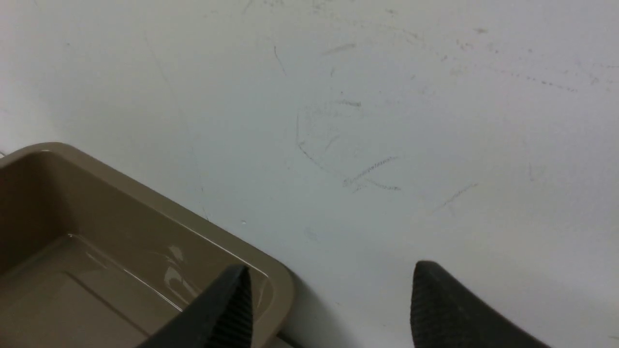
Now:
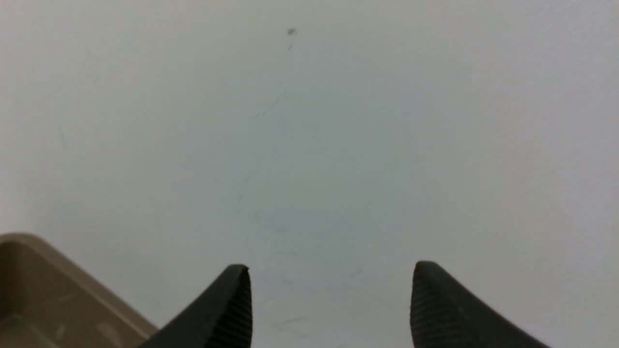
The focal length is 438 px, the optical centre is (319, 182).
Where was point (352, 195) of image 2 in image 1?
out of view
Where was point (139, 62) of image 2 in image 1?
out of view
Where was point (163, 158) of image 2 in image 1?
out of view
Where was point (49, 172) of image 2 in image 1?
[42, 52]
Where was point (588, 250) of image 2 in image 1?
out of view
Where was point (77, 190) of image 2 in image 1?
[73, 64]
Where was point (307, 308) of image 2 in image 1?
[387, 148]
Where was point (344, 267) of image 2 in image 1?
[443, 42]
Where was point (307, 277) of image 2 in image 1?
[379, 89]
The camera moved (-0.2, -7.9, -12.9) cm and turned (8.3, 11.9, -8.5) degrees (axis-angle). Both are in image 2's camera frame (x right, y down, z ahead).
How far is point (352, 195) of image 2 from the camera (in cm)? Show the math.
In image 1: out of view, so can't triangulate
Depth by eye ≈ 27.3 cm
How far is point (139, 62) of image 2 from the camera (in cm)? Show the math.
In image 1: out of view, so can't triangulate
Depth by eye ≈ 31.9 cm
